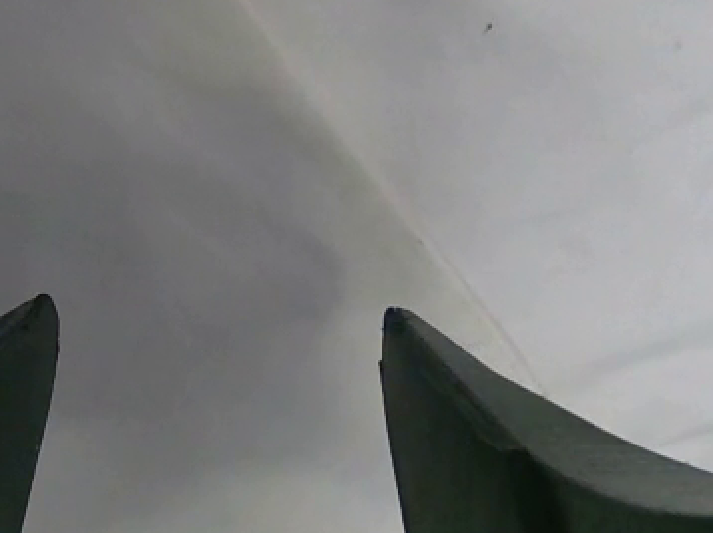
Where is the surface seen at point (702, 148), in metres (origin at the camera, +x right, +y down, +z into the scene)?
(0.092, -0.032, 0.221)

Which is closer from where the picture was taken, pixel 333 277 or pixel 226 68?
pixel 226 68

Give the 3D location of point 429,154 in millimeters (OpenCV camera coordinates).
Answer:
(16, -26, 183)

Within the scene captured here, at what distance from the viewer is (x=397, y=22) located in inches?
6.48

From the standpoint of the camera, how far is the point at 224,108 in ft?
0.510

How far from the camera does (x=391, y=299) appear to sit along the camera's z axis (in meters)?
0.196

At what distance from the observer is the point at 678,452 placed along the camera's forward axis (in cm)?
28.0

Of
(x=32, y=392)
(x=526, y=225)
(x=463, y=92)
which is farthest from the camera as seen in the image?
(x=526, y=225)

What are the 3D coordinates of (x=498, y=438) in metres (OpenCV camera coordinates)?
(0.015, 0.019, 0.089)

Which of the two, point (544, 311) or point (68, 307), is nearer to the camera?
point (68, 307)

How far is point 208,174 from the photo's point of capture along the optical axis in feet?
0.525

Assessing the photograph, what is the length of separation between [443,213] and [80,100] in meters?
0.090

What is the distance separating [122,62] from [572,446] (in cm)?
10.4

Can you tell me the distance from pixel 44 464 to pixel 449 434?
110 millimetres

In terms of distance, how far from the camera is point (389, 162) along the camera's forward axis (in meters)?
0.179

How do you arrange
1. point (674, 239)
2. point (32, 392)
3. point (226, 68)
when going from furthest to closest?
1. point (674, 239)
2. point (226, 68)
3. point (32, 392)

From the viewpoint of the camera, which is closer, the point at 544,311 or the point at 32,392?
the point at 32,392

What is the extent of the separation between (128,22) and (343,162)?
0.185ft

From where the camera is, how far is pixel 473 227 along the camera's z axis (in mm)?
198

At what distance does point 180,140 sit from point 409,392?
0.223ft

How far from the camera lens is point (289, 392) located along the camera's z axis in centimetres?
19.5

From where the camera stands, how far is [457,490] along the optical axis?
0.332 feet

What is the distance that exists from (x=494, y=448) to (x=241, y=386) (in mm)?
110
